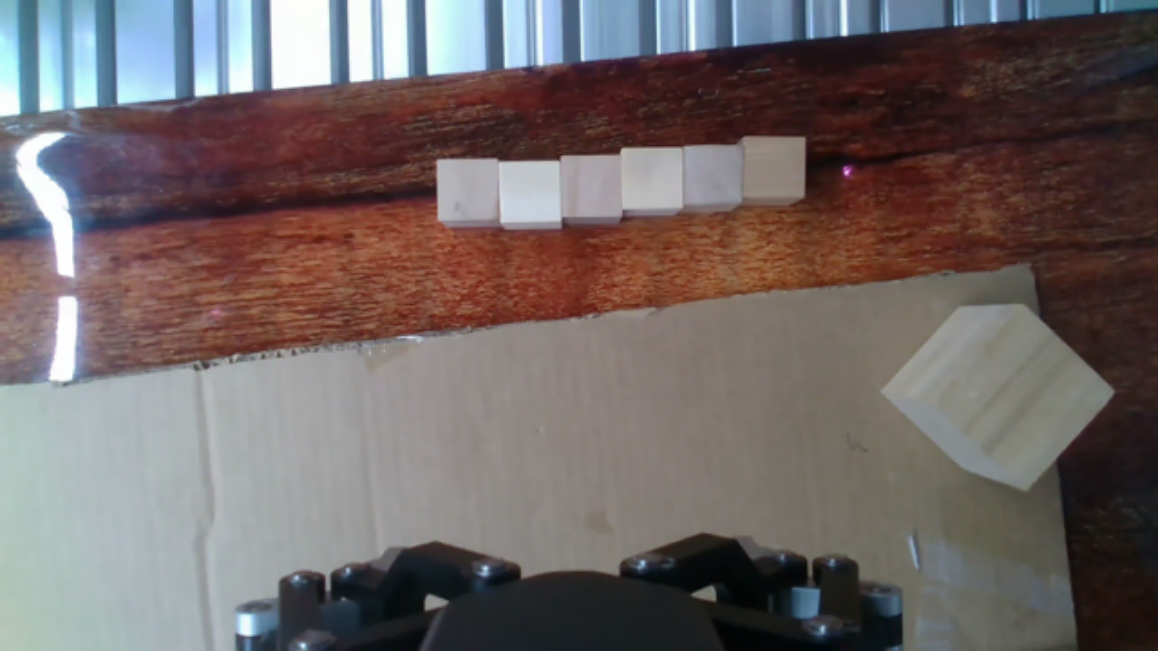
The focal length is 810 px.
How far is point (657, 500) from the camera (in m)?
0.415
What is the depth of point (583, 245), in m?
0.423
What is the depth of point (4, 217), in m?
0.416
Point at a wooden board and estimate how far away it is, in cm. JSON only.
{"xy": [263, 245], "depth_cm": 41.9}
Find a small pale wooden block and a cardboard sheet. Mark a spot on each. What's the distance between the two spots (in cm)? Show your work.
Small pale wooden block: at (999, 391), depth ≈ 36.5 cm
Cardboard sheet: at (549, 443), depth ≈ 41.4 cm
Gap across the image ≈ 20.5 cm
Depth gap = 41.4 − 36.5 = 4.9 cm
Straight-line distance = √(gap across the image² + depth gap²) = √(20.5² + 4.9²) = 21.1 cm
